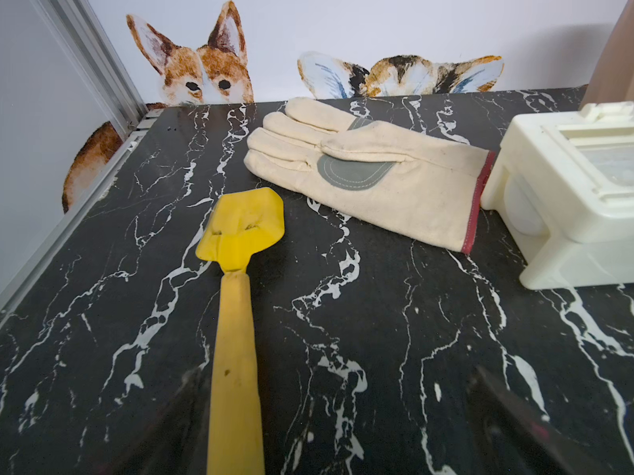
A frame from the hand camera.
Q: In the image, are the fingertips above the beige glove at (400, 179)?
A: nope
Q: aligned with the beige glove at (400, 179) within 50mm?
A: nope
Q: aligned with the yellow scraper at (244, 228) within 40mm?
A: nope
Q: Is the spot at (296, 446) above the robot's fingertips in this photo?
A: nope
